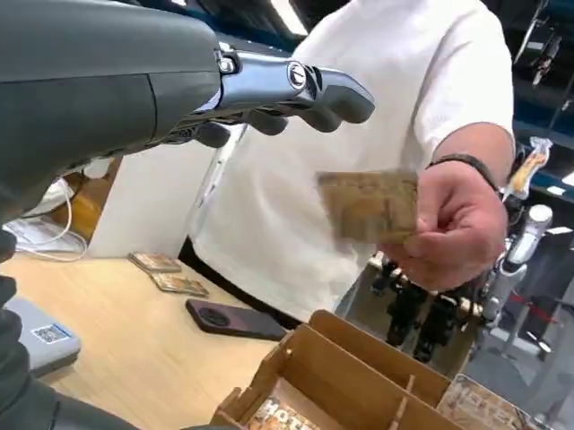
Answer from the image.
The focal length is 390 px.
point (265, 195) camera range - 68.4cm
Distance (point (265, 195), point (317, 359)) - 41.0cm
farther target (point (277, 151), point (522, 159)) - point (522, 159)
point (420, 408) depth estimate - 26.2cm
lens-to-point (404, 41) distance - 63.8cm
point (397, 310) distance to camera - 207.4cm
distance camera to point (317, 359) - 30.7cm
